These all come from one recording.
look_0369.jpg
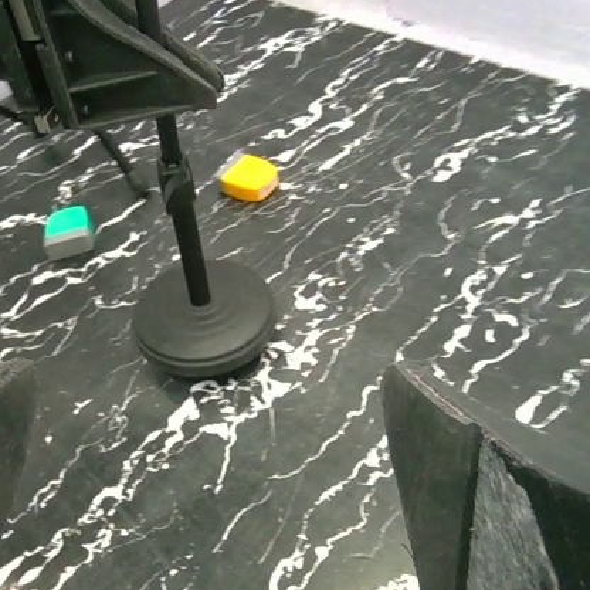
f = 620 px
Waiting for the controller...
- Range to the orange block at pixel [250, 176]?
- Estimated at 59.2 cm.
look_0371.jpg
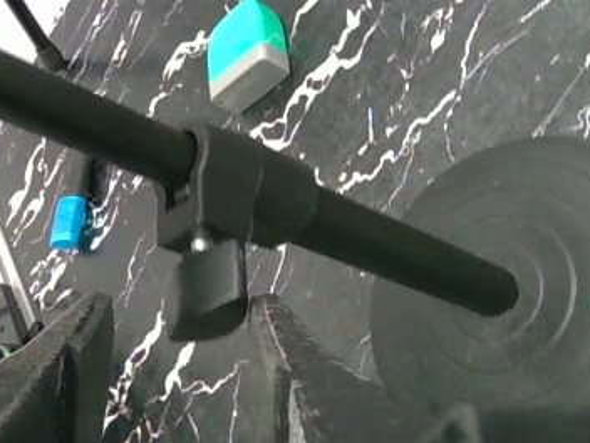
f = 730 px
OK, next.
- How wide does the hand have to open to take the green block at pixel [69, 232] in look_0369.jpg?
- Roughly 4.8 cm.
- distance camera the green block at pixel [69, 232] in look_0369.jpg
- The green block at pixel [69, 232] in look_0369.jpg sits about 58.3 cm away.
